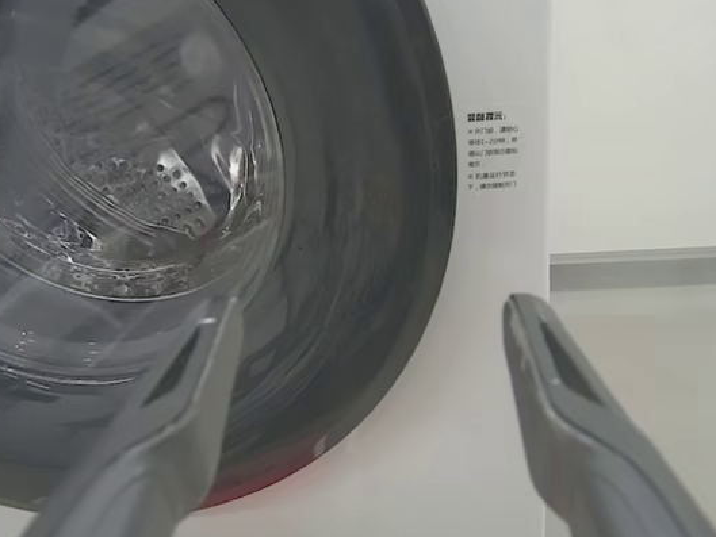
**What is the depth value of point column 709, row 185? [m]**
roughly 1.017 meters

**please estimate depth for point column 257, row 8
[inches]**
roughly 14.3 inches

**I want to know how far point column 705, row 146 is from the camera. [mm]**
roughly 991 millimeters

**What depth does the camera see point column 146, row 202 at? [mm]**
roughly 473 millimeters

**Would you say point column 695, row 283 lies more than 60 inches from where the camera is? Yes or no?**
no

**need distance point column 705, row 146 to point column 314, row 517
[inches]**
roughly 32.6 inches

